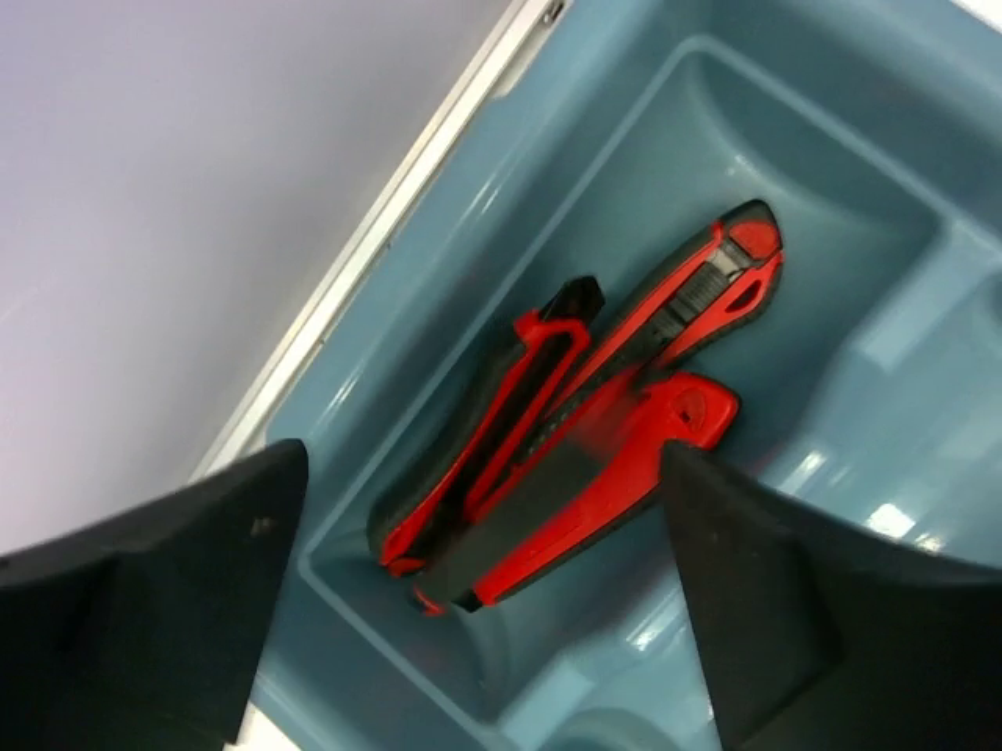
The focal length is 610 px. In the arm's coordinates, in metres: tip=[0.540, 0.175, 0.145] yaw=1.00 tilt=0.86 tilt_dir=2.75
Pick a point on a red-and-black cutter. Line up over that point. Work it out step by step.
Red-and-black cutter: at (512, 387)
Where the gripper would land: (543, 414)
Error right in the image ≈ -0.010 m
Error up in the image ≈ 0.012 m
Image right, in the arm's axes = (cos(yaw), sin(yaw)) = (cos(1.00), sin(1.00)) = (0.540, 0.841)
Image up, in the arm's axes = (-sin(yaw), cos(yaw)) = (-0.841, 0.540)
Move = error right × image right + error up × image up = -0.010 × (0.540, 0.841) + 0.012 × (-0.841, 0.540) = (-0.015, -0.002) m
Goal = tip + move = (0.540, 0.175) + (-0.015, -0.002) = (0.525, 0.173) m
Length of the move = √((-0.015)² + (-0.002)²) = 0.015 m
Lined up before moving (within 0.02 m)? 0.015 < 0.02, so yes
